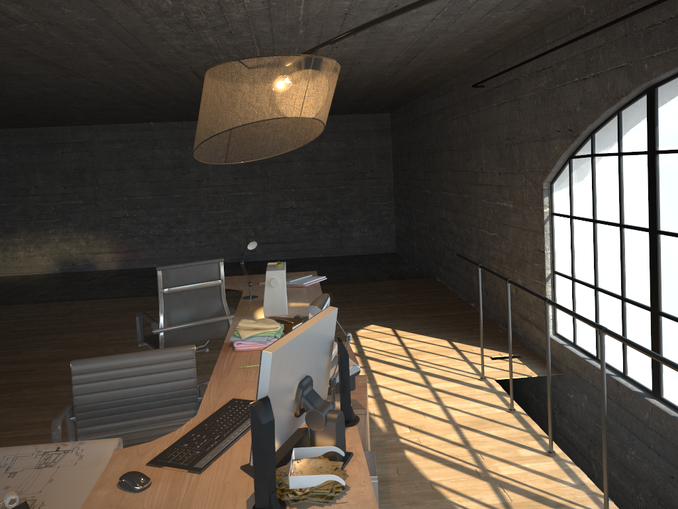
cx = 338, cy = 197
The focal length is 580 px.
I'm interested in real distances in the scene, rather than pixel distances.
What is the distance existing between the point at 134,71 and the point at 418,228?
5.04 meters

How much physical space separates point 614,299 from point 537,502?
1808 centimetres

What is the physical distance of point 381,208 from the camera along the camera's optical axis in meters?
10.9

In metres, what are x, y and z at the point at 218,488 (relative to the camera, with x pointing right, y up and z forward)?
(-0.32, -0.78, 1.56)

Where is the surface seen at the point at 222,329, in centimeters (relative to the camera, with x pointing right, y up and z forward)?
(-77, -86, 383)

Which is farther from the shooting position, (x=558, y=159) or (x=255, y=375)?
(x=558, y=159)

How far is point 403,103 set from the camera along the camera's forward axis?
9.12 metres

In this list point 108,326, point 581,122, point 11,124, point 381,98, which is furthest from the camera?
point 11,124

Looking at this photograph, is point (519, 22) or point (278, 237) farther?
point (278, 237)

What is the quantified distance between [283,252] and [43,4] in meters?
7.94

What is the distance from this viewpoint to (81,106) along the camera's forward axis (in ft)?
24.9

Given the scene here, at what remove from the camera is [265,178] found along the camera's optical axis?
35.0ft

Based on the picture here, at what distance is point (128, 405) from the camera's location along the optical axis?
7.84 feet

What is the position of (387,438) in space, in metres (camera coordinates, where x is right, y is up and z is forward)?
(0.28, -1.39, 3.37)

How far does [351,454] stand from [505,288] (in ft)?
12.9

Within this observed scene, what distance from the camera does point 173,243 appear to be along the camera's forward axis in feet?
34.8

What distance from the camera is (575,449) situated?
4.12m

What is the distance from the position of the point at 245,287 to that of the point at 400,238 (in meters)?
6.47

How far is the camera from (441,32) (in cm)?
425

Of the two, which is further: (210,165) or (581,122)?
(210,165)

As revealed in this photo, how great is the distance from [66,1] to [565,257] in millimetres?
23985

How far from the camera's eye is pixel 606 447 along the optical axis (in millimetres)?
2529

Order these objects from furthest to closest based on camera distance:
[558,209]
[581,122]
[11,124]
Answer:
[558,209]
[11,124]
[581,122]
